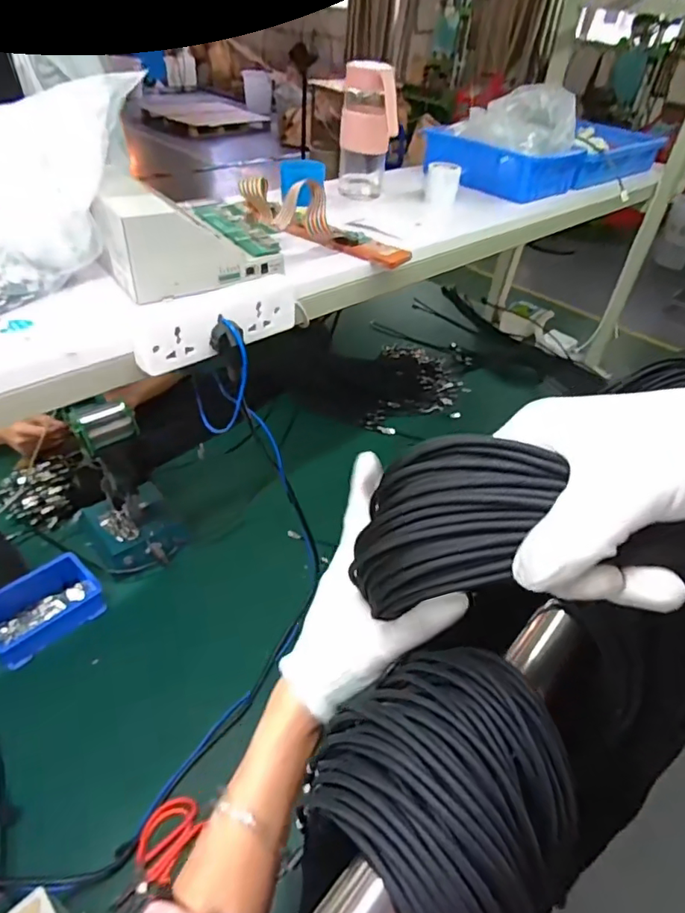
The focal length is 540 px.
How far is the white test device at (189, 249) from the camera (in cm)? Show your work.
Edges: (100, 190), (281, 273)
Physical span ≈ 21.0 cm
Apparent span = √((281 − 100)² + (273 − 190)²) = 199 px
Distance from the camera = focal length × physical span ÷ apparent span = 540 × 21.0 ÷ 199 = 57.0 cm
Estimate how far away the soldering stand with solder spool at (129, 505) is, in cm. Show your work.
Edges: (81, 403), (149, 568)
Physical span ≈ 28.1 cm
Apparent span = √((149 − 81)² + (568 − 403)²) = 178 px
Distance from the camera = focal length × physical span ÷ apparent span = 540 × 28.1 ÷ 178 = 85.2 cm
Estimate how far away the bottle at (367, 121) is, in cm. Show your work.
Edges: (371, 61), (366, 199)
Physical span ≈ 20.1 cm
Apparent span = √((371 − 366)² + (199 − 61)²) = 138 px
Distance from the camera = focal length × physical span ÷ apparent span = 540 × 20.1 ÷ 138 = 78.7 cm
